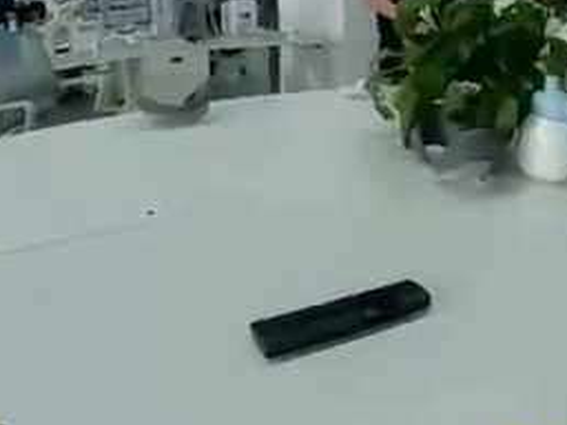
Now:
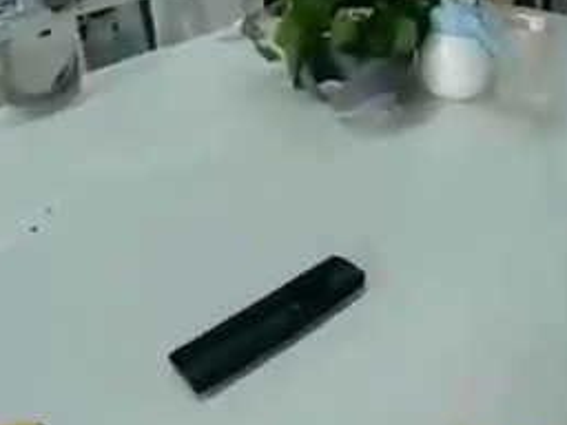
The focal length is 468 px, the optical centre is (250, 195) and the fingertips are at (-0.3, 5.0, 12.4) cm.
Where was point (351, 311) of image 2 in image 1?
[415, 324]
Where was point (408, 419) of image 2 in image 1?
[447, 417]
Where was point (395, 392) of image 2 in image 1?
[440, 394]
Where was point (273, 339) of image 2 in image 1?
[342, 331]
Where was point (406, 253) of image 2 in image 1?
[475, 294]
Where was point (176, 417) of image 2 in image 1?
[245, 376]
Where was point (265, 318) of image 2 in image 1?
[339, 313]
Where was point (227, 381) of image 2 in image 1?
[295, 354]
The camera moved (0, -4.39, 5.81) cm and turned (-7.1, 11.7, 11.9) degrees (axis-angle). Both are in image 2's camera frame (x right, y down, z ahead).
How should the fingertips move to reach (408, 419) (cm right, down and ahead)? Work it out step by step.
In image 1: (447, 417)
Lens distortion: noticeable, but triangulation still works here
With the camera's turn undone = (447, 417) rotated by (7.1, -11.7, -11.9) degrees = (367, 307)
Disparity in y = 307 - 419 = -112 px
Pixels from centre = 307 - 195 = 112 px
Depth = (focal length · move down - pixels from centre · move ahead) / disparity = (468 · (-4.39) - 112 · 5.81) / (-112) = (-2054.52 - 650.72) / (-112) = -2705.24 / (-112) = 24.2 cm
Right of the camera ≈ 9.3 cm
Down from the camera ≈ 13.2 cm
From the fingertips = (right, down, depth) - fingertips = (9.3, 13.2, 24.2) - (-0.3, 5.0, 12.4) = (9.6, 8.2, 11.8) cm
Between the fingers? no
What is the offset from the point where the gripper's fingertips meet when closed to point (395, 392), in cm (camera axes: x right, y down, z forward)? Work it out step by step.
In image 1: (440, 394)
Lens distortion: noticeable, but triangulation still works here
With the camera's turn undone = (440, 394) rotated by (7.1, -11.7, -11.9) degrees = (358, 290)
Disparity in y = 290 - 392 = -102 px
Pixels from centre = 290 - 195 = 95 px
Depth = (focal length · move down - pixels from centre · move ahead) / disparity = (468 · (-4.39) - 95 · 5.81) / (-102) = (-2054.52 - 551.95) / (-102) = -2606.47 / (-102) = 25.6 cm
Right of the camera ≈ 8.8 cm
Down from the camera ≈ 11.9 cm
From the fingertips = (right, down, depth) - fingertips = (8.8, 11.9, 25.6) - (-0.3, 5.0, 12.4) = (9.1, 6.9, 13.2) cm
Between the fingers? no
